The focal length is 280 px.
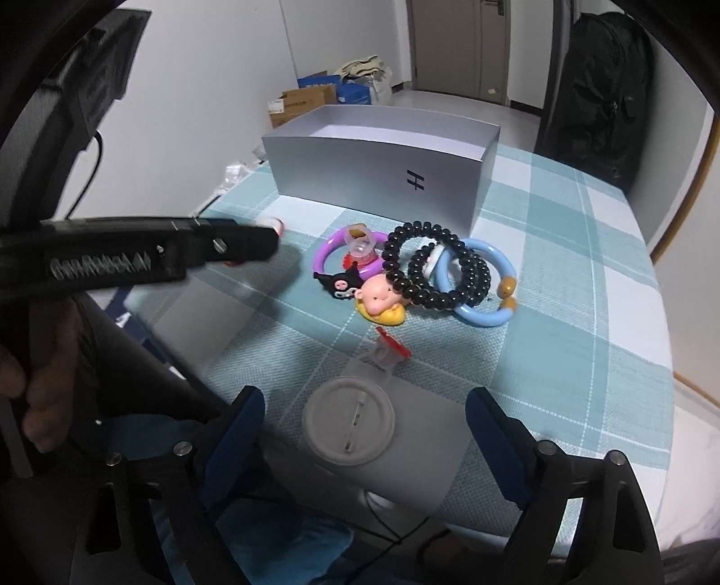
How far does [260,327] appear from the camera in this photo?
0.514 ft

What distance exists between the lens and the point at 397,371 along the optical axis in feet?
0.443

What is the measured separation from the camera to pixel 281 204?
0.229 metres

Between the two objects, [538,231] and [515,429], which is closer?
[515,429]

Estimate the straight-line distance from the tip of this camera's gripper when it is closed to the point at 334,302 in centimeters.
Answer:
5.7

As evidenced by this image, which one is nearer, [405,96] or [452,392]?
[452,392]

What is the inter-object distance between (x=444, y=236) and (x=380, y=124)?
0.552ft

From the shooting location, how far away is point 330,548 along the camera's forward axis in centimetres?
18.3

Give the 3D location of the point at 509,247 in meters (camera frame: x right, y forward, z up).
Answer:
(0.101, 0.176, 0.046)

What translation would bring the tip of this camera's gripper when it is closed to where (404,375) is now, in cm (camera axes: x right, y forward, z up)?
(1.7, 0.4, 0.6)

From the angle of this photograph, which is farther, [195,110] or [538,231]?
[195,110]

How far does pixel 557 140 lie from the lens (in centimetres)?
35.5

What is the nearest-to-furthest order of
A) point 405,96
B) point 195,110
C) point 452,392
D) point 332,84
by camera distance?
point 452,392 → point 195,110 → point 332,84 → point 405,96

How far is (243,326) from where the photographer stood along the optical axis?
0.519 feet

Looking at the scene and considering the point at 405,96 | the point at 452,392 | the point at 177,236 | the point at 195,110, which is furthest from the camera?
the point at 405,96

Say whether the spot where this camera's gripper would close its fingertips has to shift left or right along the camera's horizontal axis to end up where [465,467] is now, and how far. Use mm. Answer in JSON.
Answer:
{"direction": "right", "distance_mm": 43}

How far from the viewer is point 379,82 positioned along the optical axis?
1110mm

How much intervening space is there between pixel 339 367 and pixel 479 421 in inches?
2.88

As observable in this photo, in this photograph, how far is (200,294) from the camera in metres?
0.177

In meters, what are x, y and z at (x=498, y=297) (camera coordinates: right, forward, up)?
(0.079, 0.153, 0.009)

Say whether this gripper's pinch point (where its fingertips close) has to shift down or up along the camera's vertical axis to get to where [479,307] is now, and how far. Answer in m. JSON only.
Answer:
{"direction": "up", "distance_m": 0.040}

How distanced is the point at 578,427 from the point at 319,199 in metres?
0.246

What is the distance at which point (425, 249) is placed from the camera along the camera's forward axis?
0.519 ft

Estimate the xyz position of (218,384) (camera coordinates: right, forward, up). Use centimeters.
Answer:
(-8.4, 13.7, -4.0)

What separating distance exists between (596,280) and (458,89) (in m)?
2.532

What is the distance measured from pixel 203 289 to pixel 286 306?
76mm
